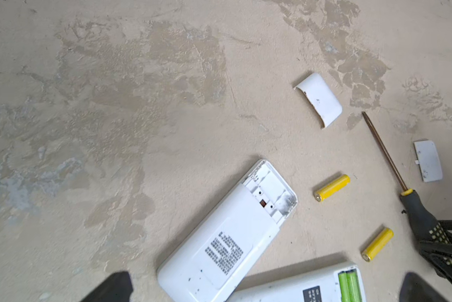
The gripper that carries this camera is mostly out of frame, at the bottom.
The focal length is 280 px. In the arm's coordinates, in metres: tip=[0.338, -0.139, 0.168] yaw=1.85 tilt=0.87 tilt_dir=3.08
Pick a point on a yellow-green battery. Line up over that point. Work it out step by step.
Yellow-green battery: at (342, 181)
Going straight down, the gripper lands at: (194, 260)
Error right in the picture ~ 0.148 m
Error up in the picture ~ 0.065 m
Picture right, in the arm's axes = (cos(yaw), sin(yaw)) = (cos(1.85), sin(1.85)) = (-0.276, 0.961)
Picture up, in the arm's axes = (-sin(yaw), cos(yaw)) = (-0.961, -0.276)
Move = error right * picture right + error up * picture up = 0.148 * (-0.276, 0.961) + 0.065 * (-0.961, -0.276) = (-0.103, 0.124) m
Goal = tip + move = (0.338, -0.139) + (-0.103, 0.124) = (0.235, -0.015) m
Distance to move = sqrt((-0.103)**2 + 0.124**2) = 0.161 m
Lined up before the move (within 0.02 m)? 0.161 >= 0.02, so no
